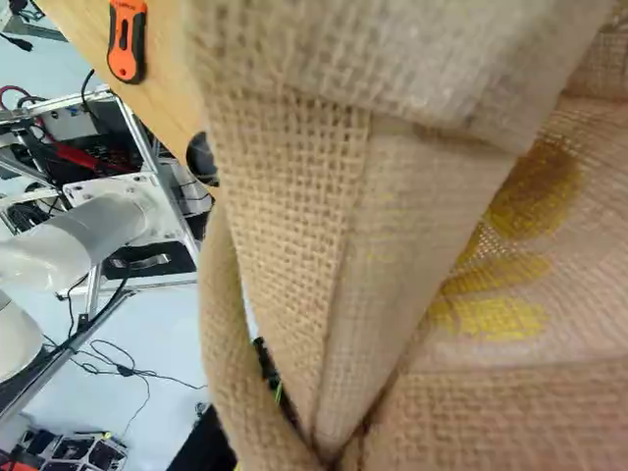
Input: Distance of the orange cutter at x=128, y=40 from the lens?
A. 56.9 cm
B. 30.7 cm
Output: B
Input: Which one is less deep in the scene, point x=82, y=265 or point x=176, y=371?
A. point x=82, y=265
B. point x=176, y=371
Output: A
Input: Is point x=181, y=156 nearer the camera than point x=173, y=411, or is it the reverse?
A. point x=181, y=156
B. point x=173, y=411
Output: A
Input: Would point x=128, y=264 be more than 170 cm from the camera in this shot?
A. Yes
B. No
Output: B
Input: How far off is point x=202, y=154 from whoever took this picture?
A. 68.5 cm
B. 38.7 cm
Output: B
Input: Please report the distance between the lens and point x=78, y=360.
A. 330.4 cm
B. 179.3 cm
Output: B
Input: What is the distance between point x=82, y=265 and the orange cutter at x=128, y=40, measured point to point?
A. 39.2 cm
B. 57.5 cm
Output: A
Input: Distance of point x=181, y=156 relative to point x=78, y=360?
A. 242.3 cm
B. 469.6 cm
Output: A
